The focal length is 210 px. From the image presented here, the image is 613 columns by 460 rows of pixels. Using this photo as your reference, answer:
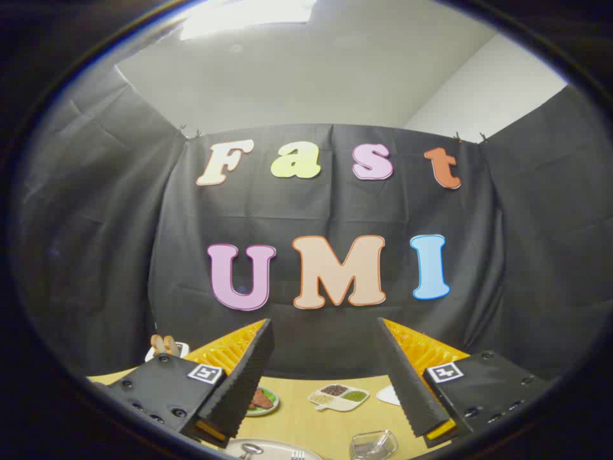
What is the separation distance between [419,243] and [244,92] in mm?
2493

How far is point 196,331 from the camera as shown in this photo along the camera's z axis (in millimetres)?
758

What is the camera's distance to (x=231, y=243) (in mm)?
883

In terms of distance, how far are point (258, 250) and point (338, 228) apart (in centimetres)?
35.3

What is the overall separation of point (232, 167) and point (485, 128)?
1.666m

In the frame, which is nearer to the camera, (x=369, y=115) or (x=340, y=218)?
(x=340, y=218)

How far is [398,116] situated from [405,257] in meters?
2.423

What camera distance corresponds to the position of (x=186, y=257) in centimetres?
86.5

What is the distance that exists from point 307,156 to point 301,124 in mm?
312

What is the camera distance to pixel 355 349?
27.32 inches

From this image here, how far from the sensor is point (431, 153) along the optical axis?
911 millimetres

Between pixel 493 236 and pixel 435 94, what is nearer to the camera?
pixel 493 236

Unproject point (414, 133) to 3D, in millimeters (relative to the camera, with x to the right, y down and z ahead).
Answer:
(602, -655, 980)

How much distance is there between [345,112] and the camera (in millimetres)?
2207

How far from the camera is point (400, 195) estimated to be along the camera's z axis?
0.879m

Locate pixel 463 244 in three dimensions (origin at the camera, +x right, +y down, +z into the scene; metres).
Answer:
(0.695, 0.067, 0.739)

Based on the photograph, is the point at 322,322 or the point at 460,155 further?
the point at 460,155

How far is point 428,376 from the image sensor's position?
5.3 centimetres

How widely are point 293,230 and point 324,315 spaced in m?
0.422

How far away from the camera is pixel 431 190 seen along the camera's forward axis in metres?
0.859

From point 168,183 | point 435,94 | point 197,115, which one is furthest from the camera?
point 197,115

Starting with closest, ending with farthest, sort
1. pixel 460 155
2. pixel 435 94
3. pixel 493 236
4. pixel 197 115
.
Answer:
pixel 493 236, pixel 460 155, pixel 435 94, pixel 197 115

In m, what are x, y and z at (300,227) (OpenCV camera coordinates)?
(-0.026, -0.014, 0.886)
